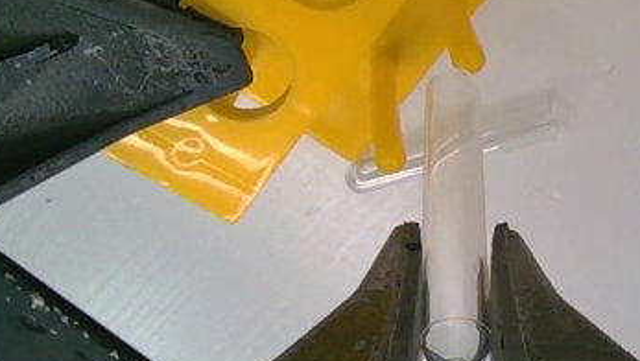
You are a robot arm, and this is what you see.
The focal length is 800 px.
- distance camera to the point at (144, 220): 12.4 inches
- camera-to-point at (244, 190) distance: 8.0 inches
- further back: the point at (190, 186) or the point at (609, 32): the point at (609, 32)
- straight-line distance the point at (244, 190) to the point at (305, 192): 3.8 inches
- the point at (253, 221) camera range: 12.1 inches
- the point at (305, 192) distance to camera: 11.8 inches
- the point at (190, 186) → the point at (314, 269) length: 4.5 inches
